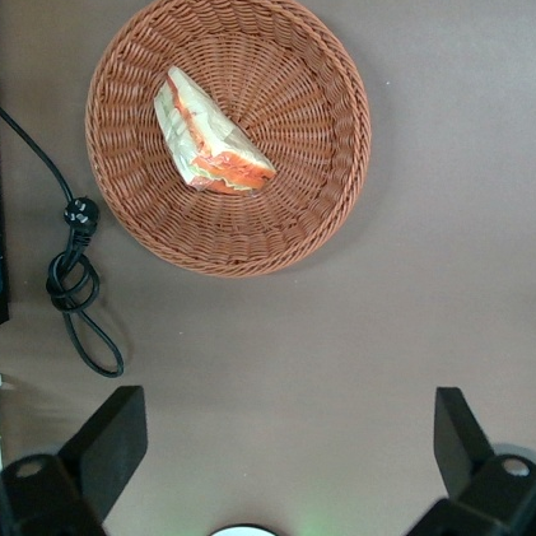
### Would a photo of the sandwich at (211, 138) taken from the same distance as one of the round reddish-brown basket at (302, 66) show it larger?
No.

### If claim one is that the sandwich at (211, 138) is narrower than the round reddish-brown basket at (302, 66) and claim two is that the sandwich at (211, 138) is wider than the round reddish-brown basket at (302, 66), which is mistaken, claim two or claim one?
Claim two.

